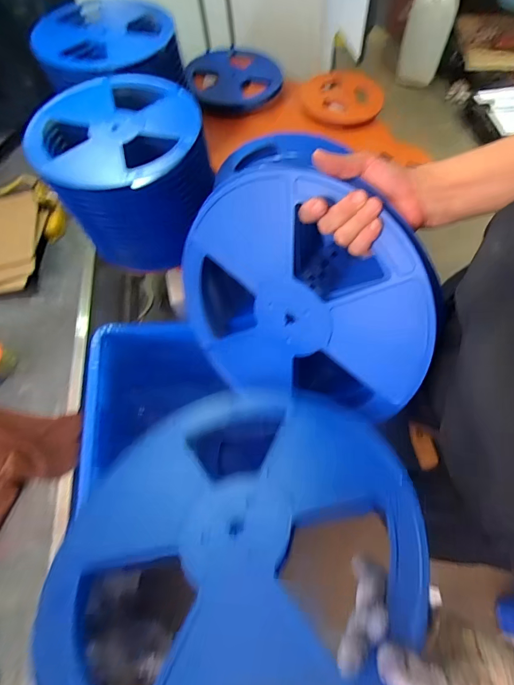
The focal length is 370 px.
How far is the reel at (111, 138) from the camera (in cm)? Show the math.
Edges: (25, 132), (200, 132)
Physical size ≈ 34.3 cm
Size in pixels = 200 - 25 = 175 px
Distance = focal length × physical size / size in pixels = 370 × 34.3 / 175 = 72.5 cm
